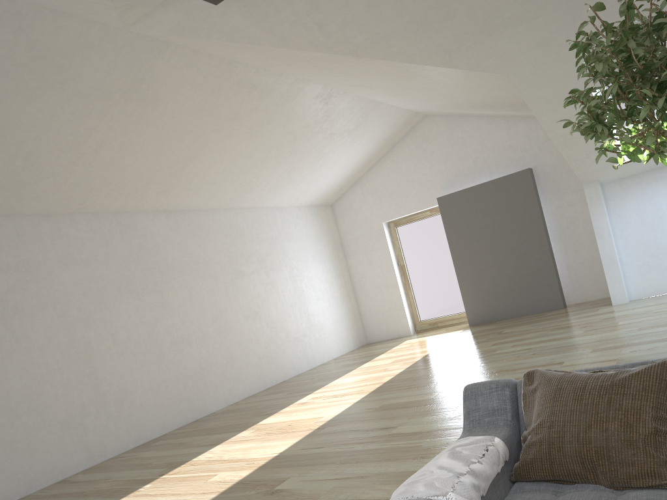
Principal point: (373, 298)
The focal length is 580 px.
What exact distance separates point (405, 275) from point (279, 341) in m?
2.91

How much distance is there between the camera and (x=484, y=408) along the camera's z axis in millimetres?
2160

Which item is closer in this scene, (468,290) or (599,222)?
(599,222)

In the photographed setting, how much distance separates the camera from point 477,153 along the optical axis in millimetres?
9597

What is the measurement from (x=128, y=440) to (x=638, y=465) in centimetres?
620

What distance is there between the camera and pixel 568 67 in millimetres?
5529

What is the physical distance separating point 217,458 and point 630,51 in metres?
4.47

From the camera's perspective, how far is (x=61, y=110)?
16.9 feet

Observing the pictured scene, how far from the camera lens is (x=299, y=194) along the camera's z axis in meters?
9.81

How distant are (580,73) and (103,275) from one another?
19.9 feet

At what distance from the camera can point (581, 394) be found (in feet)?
5.98

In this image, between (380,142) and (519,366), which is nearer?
(519,366)

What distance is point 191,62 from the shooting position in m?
5.54

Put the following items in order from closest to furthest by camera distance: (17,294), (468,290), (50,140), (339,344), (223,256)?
(50,140), (17,294), (223,256), (468,290), (339,344)

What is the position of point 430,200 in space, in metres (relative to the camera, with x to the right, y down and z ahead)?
(0.99, -1.70, 10.14)

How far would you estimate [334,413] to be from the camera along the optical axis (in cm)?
568

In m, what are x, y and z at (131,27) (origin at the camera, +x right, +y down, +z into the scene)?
(-1.98, -2.22, 4.74)

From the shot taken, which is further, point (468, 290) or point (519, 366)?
point (468, 290)

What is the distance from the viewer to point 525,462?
1.87m

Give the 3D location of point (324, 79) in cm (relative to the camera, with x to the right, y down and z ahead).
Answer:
(-56, -253, 669)

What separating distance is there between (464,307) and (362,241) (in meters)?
2.43

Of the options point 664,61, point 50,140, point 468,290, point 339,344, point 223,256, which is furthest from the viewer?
point 339,344

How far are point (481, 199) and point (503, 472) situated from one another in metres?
7.88
